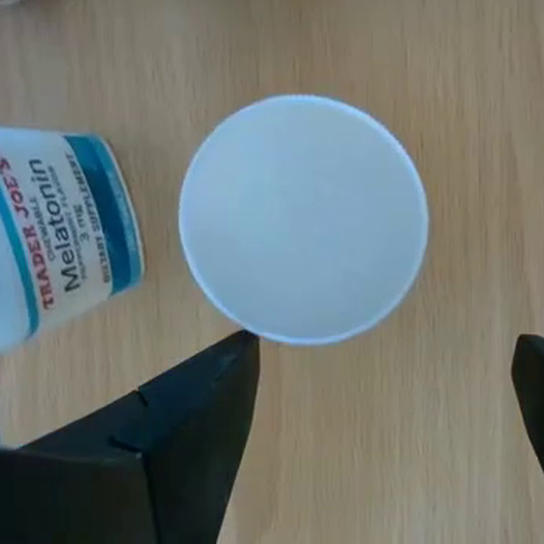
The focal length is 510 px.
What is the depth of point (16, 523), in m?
0.038
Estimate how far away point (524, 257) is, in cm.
15.9
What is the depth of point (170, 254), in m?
0.168
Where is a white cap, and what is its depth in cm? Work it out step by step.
Position in the image: (305, 218)
Endpoints: (179, 219), (428, 219)
Apparent span = 428 - 179 = 249 px
Physical span: about 4.8 cm
Distance from the camera = focal length * physical span / apparent span = 510 * 4.8 / 249 = 9.8 cm
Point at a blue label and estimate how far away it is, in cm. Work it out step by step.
Position in the image: (61, 221)
Endpoints: (29, 130), (94, 305)
Apparent span = sqrt((94 - 29)^2 + (305 - 130)^2) = 187 px
Physical span: about 4.8 cm
Distance from the camera = focal length * physical span / apparent span = 510 * 4.8 / 187 = 13.1 cm
